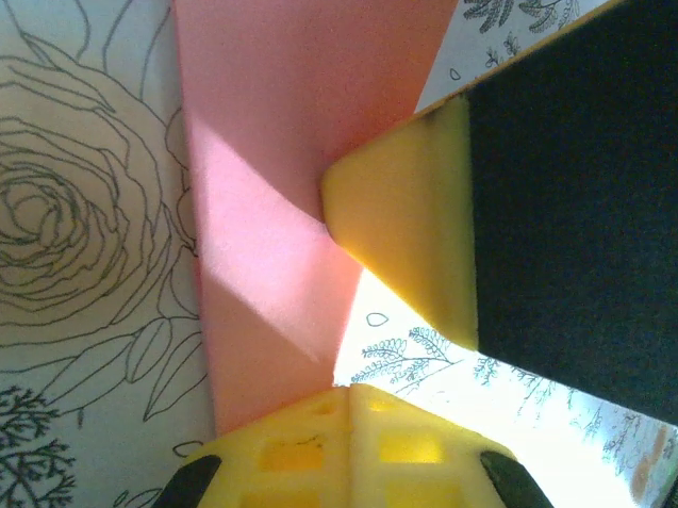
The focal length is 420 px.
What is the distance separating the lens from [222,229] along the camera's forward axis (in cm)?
7.2

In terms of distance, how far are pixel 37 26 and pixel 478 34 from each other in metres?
0.098

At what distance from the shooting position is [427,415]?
7.5cm

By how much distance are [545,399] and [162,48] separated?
0.573 feet

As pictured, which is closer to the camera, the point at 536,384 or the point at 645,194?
the point at 645,194

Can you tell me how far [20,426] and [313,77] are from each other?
0.073 metres

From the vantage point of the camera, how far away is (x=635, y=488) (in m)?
0.271

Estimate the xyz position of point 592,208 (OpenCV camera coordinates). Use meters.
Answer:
(0.028, -0.005, 0.045)

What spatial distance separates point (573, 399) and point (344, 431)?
15.6 centimetres

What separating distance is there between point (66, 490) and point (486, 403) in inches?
4.62

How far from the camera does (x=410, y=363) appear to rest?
10.9cm

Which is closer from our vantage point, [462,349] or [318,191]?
[318,191]

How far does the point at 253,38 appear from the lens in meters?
0.071

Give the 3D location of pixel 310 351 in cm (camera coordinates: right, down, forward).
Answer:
(-0.6, 2.1, 8.7)

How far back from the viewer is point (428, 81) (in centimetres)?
9.9

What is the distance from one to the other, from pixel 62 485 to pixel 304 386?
0.143ft

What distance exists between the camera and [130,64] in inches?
2.38

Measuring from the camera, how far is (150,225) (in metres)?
0.065

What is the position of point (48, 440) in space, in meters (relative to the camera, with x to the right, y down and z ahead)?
(-0.043, 0.027, 0.060)

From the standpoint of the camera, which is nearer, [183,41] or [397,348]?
[183,41]

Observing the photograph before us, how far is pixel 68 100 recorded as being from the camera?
0.057 metres

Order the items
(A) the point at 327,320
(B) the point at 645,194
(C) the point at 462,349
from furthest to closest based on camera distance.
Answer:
1. (C) the point at 462,349
2. (A) the point at 327,320
3. (B) the point at 645,194

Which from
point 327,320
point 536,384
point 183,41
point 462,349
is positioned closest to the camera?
point 183,41
